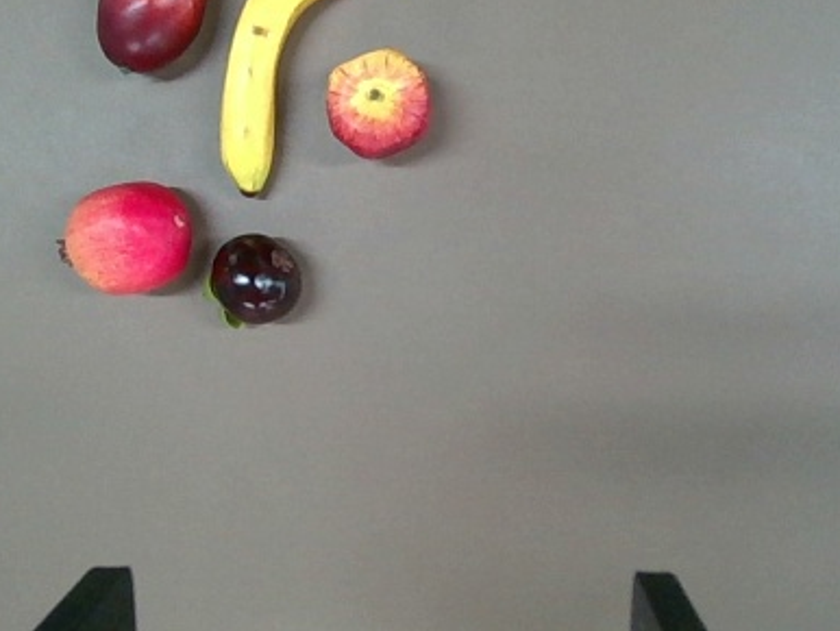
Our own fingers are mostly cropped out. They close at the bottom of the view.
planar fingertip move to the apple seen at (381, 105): left: 0.9 inches, up: 5.8 inches
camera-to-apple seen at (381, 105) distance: 20.5 inches
